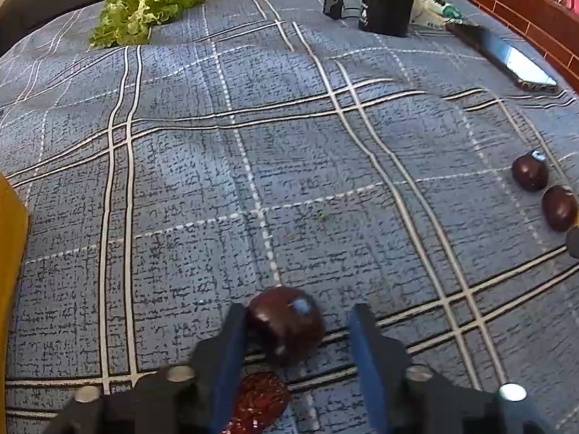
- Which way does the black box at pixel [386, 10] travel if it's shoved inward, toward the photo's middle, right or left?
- left
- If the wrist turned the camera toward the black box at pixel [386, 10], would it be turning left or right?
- right
